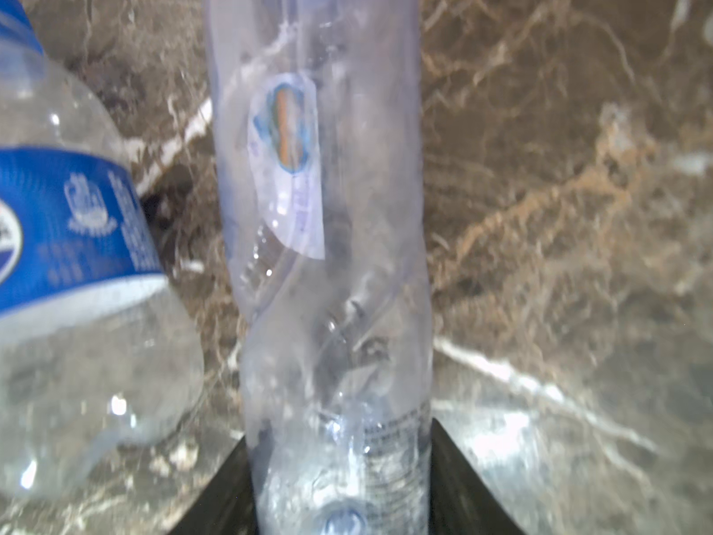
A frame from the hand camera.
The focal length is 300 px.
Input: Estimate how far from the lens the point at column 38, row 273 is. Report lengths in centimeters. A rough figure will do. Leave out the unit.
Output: 8
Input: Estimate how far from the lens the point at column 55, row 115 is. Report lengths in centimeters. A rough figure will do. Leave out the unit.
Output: 9
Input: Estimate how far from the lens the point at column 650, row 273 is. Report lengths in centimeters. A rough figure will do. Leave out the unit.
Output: 11
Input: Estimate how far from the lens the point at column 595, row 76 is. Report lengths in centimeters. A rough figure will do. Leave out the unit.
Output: 10
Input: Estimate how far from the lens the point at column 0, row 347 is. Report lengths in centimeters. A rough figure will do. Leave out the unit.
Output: 7
